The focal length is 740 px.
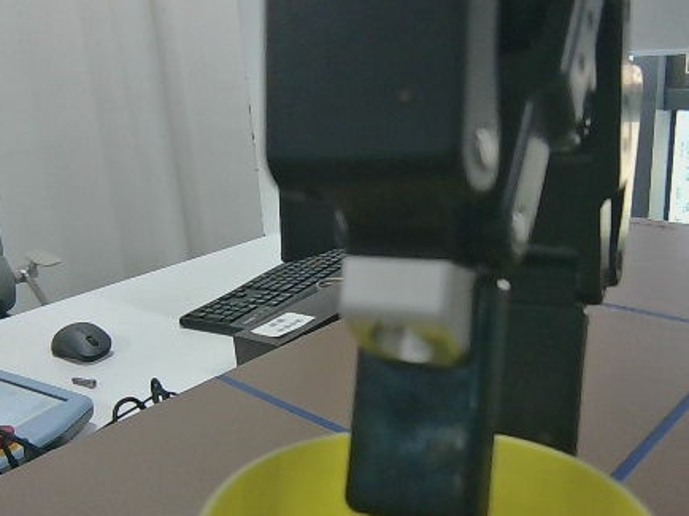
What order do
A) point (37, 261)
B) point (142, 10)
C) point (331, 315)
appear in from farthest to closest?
1. point (142, 10)
2. point (37, 261)
3. point (331, 315)

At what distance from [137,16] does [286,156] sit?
2.60 m

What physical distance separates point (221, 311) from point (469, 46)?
44.19 inches

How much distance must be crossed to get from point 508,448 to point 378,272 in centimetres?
5.6

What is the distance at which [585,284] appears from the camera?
0.598 feet

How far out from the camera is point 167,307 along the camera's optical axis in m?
1.26

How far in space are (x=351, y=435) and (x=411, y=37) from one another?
67 mm

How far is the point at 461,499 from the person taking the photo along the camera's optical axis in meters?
0.11

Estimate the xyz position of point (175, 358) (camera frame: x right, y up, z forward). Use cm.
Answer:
(-24.2, -14.4, 105.6)

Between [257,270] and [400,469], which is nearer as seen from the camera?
[400,469]

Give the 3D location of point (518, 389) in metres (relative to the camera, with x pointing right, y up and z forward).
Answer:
(0.046, -0.035, 0.191)

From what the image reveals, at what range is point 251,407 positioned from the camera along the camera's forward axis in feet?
2.25

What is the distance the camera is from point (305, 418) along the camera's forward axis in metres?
0.66

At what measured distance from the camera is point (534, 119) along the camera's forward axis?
0.390 ft

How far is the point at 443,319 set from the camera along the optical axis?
0.347 feet

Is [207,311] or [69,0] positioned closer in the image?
[207,311]

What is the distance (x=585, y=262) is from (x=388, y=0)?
10.6 centimetres

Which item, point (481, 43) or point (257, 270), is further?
point (257, 270)

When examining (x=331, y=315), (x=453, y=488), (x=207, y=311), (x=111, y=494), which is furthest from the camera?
(x=207, y=311)

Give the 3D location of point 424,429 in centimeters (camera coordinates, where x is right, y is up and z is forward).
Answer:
(1.3, -2.8, 11.7)

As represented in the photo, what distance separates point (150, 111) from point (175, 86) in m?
0.14

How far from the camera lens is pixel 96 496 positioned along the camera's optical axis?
1.863 ft

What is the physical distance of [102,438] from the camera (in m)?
0.65
